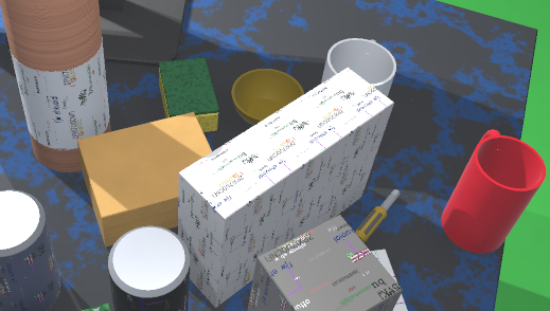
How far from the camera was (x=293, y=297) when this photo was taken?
18.55 inches

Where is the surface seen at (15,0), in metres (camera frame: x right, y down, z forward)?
(-0.220, -0.132, 0.582)

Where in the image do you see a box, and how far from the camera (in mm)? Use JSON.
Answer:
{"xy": [140, 172], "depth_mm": 706}

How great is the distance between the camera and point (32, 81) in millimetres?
657

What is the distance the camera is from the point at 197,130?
750mm

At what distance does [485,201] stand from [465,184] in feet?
0.088

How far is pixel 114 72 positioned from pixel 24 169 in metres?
0.176

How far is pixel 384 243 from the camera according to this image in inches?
29.63

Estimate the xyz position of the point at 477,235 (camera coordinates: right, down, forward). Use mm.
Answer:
(205, 81, 736)

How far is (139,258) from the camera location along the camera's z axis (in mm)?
569

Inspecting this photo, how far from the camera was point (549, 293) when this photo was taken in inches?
58.43

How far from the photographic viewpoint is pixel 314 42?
0.939 metres

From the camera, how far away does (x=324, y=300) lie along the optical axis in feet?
1.550

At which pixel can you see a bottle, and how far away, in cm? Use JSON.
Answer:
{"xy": [53, 32], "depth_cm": 60.7}

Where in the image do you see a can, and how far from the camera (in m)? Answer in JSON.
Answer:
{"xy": [149, 290], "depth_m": 0.553}
